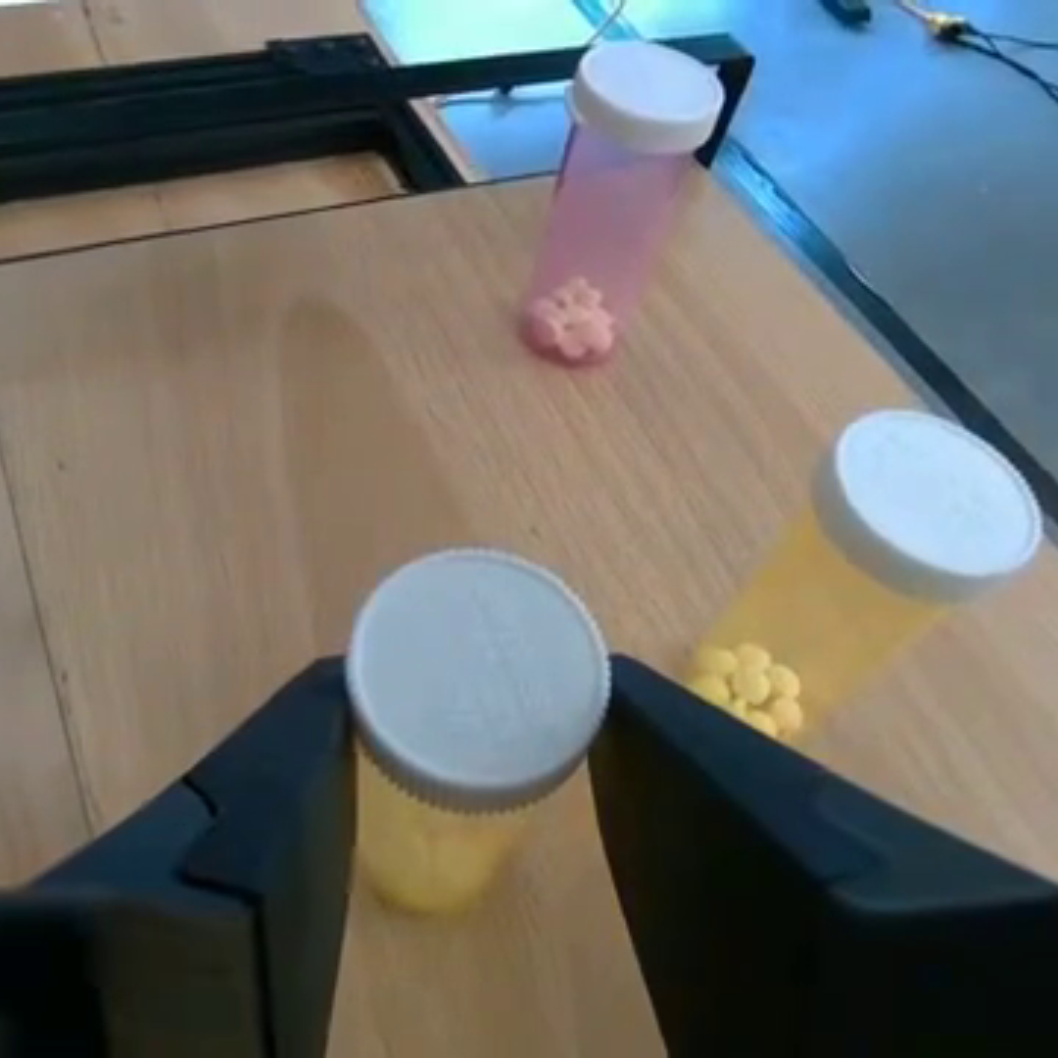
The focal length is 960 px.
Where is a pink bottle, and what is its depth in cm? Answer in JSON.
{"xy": [648, 92], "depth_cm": 16.8}
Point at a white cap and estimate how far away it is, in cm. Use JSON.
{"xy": [477, 671], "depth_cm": 9.6}
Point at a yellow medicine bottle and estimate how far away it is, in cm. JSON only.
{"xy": [915, 533], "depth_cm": 11.4}
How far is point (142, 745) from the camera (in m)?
0.152
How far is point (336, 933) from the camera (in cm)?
8.8
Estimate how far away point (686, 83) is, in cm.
17.1
